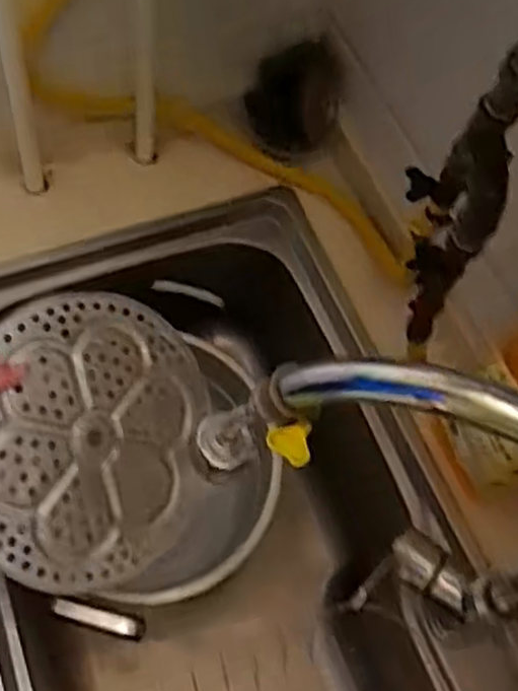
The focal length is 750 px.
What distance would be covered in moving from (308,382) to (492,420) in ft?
0.306

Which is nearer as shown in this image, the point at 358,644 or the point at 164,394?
the point at 164,394

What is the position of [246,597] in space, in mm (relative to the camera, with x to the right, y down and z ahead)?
(-14, 258, 797)

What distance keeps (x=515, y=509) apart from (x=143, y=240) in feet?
1.495

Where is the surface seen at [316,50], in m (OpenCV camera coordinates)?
(0.064, -0.326, 0.810)

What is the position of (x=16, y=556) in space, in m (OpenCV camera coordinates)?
(-0.192, 0.166, 0.593)

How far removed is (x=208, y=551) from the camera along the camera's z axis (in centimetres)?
85.9

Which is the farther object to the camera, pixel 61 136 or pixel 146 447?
pixel 61 136

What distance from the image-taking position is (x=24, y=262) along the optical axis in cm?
75.6

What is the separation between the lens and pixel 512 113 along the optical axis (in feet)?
1.642

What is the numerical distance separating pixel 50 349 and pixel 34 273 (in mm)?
173

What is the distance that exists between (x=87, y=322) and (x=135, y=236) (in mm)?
185

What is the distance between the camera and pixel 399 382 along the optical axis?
1.206 feet

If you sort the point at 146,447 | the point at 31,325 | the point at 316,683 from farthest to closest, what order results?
the point at 316,683 > the point at 146,447 > the point at 31,325

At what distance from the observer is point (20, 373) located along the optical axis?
581mm

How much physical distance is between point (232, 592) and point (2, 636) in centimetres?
24.9

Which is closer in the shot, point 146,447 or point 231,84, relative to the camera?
point 146,447

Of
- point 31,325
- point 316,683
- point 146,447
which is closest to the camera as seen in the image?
point 31,325

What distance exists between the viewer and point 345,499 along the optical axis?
2.577 feet

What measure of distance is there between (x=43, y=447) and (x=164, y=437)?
118mm

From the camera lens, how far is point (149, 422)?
2.221 ft

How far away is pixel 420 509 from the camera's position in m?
0.681

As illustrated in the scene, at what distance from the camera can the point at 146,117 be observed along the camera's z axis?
2.490 ft
